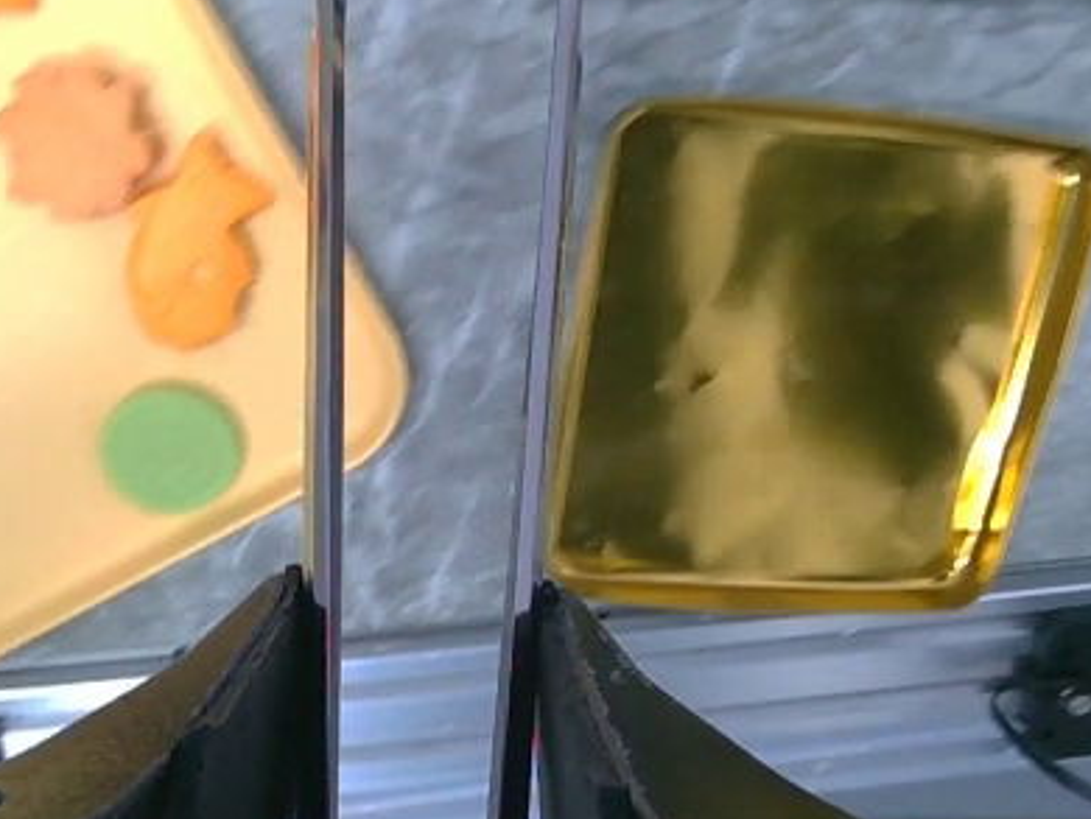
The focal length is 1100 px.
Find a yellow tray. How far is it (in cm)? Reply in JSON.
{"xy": [826, 308], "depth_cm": 37.9}
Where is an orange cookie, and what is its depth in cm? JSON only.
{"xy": [191, 266], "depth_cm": 33.0}
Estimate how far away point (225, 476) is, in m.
0.366
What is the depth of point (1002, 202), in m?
0.371
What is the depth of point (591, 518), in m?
0.398
